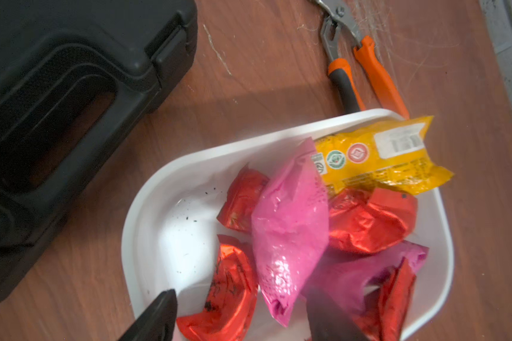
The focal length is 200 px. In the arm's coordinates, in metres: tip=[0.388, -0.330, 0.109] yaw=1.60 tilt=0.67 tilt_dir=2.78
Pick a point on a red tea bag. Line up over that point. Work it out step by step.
Red tea bag: pixel (224, 286)
Going straight down, the gripper lands at: (220, 262)
Offset right in the image ≈ 0.004 m
Offset up in the image ≈ -0.016 m
Image right, in the arm's axes = (cos(yaw), sin(yaw)) = (cos(1.60), sin(1.60)) = (-0.029, 1.000)
Image up, in the arm's axes = (-sin(yaw), cos(yaw)) = (-1.000, -0.029)
Move = offset right × image right + offset up × image up = 0.004 × (-0.029, 1.000) + (-0.016) × (-1.000, -0.029) = (0.016, 0.004) m
New position = tip + move = (0.388, -0.330) + (0.016, 0.004) = (0.404, -0.326) m
Length of the move = √(0.016² + 0.004²) = 0.016 m
Lined up before moving (within 0.02 m)? 0.016 < 0.02, so yes
